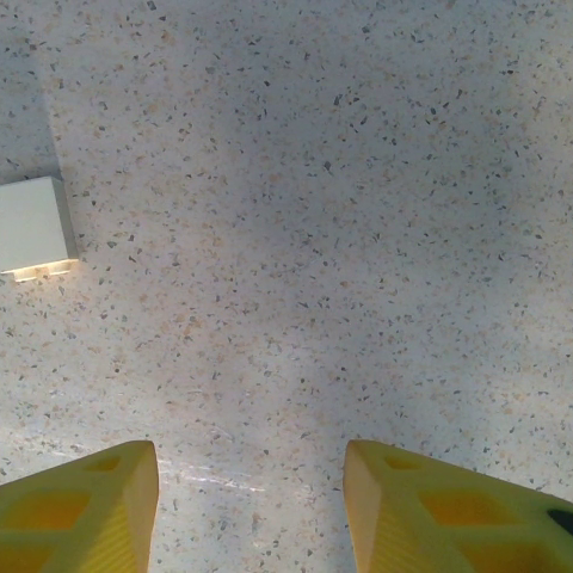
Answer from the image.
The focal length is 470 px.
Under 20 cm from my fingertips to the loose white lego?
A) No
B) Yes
B) Yes

